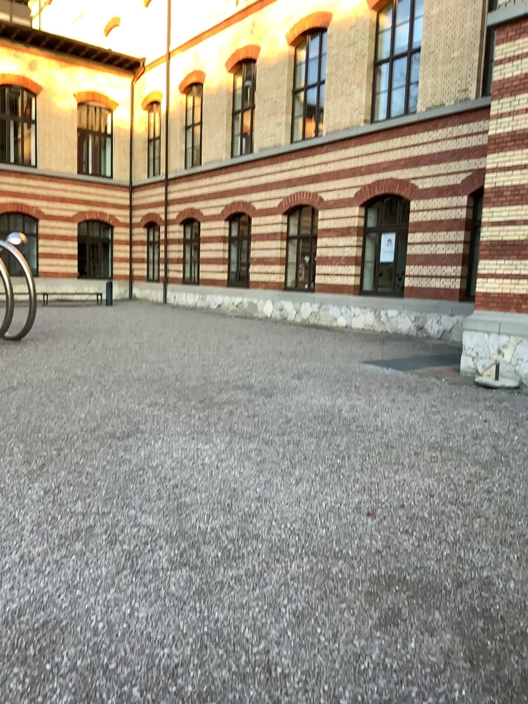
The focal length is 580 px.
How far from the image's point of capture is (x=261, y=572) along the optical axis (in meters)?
3.02

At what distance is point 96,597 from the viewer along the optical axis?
2752 mm

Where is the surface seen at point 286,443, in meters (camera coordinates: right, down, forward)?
(0.19, 0.83, 4.91)

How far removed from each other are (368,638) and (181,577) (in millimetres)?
976

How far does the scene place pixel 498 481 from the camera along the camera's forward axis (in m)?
4.23

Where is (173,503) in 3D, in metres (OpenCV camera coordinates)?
(-0.59, 1.05, 3.85)

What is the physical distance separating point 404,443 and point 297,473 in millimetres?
1085

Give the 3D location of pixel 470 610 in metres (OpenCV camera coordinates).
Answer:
(0.96, 1.23, 2.70)

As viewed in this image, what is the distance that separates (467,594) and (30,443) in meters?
3.44

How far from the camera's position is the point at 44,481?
4.05 m

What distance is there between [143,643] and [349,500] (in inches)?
73.2

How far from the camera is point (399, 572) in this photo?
120 inches

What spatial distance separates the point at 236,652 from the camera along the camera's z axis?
240 centimetres

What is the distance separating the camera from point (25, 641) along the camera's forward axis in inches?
95.5

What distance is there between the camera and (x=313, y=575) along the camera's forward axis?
9.84 feet

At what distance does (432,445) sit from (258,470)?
1.51 metres

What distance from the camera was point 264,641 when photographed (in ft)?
8.12
